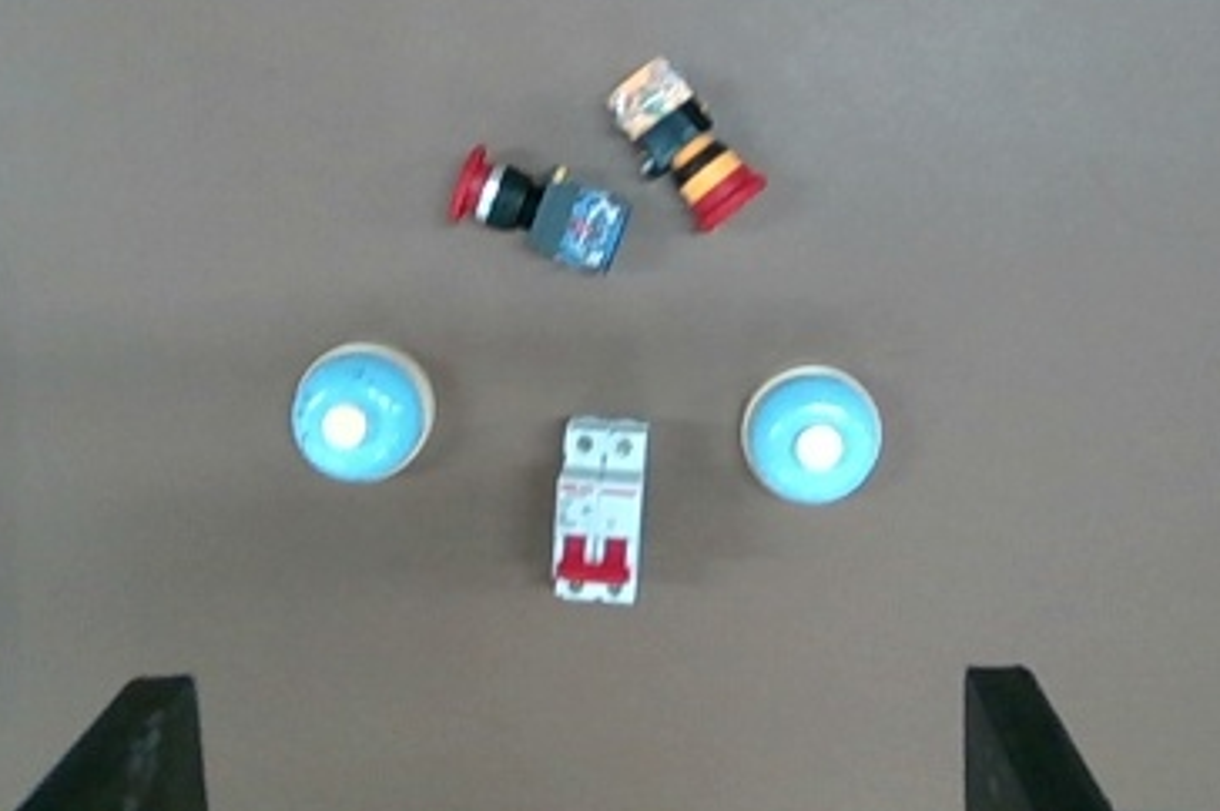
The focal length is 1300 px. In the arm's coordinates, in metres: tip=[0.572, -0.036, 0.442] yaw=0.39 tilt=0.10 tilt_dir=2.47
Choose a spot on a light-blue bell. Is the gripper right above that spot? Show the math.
Light-blue bell: pixel (367, 403)
Where the gripper would land: (681, 319)
Error right in the picture ≈ -0.139 m
Error up in the picture ≈ -0.033 m
Picture right, in the arm's axes = (cos(yaw), sin(yaw)) = (cos(0.39), sin(0.39)) = (0.925, 0.380)
Picture up, in the arm's axes = (-sin(yaw), cos(yaw)) = (-0.380, 0.925)
Move = error right × picture right + error up × picture up = -0.139 × (0.925, 0.380) + (-0.033) × (-0.380, 0.925) = (-0.116, -0.083) m
Target = tip + move = (0.572, -0.036) + (-0.116, -0.083) = (0.456, -0.119) m
Distance to move = √((-0.116)² + (-0.083)²) = 0.143 m
Lined up (within 0.02 m)? 0.143 ≥ 0.02, so no
